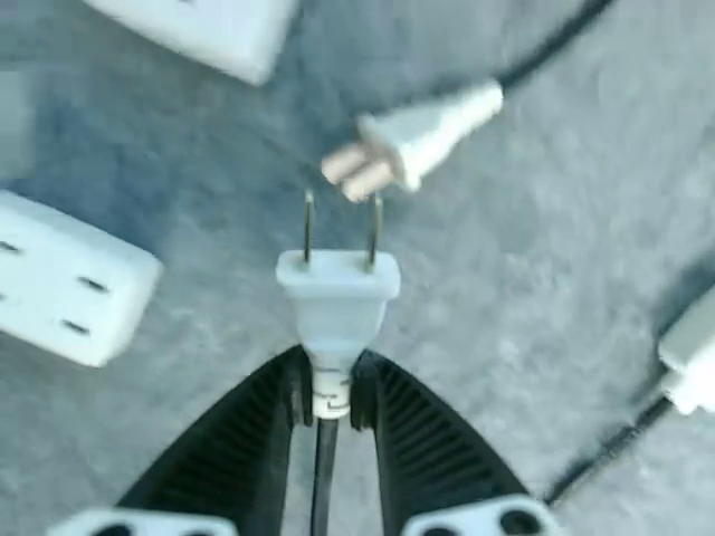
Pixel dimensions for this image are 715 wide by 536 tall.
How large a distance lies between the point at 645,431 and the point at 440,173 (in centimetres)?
11.0

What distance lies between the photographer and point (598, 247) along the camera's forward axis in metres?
0.158

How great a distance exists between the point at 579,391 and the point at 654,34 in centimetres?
11.1

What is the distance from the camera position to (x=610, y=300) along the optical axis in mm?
161

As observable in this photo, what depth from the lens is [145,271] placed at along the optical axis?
136 mm

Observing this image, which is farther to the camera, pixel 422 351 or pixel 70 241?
pixel 422 351

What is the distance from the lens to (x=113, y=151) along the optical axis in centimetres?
13.8

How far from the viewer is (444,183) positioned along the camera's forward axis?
0.149 metres

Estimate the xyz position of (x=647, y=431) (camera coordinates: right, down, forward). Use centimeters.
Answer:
(9.2, 5.4, 16.9)

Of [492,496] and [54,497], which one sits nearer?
[492,496]

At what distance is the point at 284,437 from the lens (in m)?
0.108

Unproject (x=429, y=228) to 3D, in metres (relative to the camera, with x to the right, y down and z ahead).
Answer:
(0.017, -0.012, 0.151)

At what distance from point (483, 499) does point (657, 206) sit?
0.119 meters

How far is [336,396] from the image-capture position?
0.413 feet

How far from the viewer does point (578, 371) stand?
6.41 inches

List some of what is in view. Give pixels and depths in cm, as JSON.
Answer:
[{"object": "white two-prong plug", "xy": [337, 293], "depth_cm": 11.3}, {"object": "grey carpet", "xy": [582, 223], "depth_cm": 15.6}]

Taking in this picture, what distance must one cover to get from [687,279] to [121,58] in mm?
181

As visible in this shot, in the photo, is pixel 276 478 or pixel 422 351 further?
pixel 422 351
